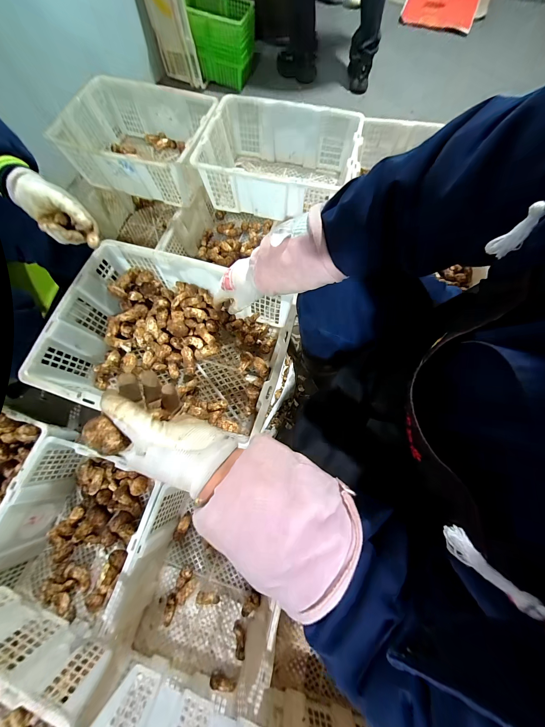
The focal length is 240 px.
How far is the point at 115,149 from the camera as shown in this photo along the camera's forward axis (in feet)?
3.164

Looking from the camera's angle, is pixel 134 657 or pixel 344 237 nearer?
pixel 344 237

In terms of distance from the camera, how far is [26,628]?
1.562 ft

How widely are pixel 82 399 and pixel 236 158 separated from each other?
3.414 feet

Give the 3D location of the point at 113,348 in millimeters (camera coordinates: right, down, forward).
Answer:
(-400, -39, 611)

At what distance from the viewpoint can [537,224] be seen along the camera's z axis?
15.8cm

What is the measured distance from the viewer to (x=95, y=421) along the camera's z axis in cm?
24.0

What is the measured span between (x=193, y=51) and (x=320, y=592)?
211.2cm

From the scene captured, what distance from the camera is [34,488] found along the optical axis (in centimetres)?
65.3

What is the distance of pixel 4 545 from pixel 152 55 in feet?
7.352

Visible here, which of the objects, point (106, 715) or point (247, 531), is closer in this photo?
point (247, 531)

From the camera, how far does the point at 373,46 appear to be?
51.01 inches

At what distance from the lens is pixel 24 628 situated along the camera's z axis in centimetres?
47.5

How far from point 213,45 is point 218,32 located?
6.5 cm

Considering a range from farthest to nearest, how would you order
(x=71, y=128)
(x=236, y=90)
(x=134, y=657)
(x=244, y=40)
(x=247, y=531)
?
(x=236, y=90), (x=244, y=40), (x=71, y=128), (x=134, y=657), (x=247, y=531)

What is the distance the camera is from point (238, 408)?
1.984ft

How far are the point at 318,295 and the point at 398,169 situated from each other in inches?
7.57

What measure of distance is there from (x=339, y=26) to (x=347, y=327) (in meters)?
2.459

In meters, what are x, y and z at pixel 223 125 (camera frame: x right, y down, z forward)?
(-0.174, -0.844, 0.860)

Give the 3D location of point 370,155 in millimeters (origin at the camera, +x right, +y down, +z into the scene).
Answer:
(346, -736, 857)

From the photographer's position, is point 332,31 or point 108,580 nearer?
point 108,580

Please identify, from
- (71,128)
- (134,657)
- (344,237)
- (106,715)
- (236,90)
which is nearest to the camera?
(344,237)

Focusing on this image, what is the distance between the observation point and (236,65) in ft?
4.311
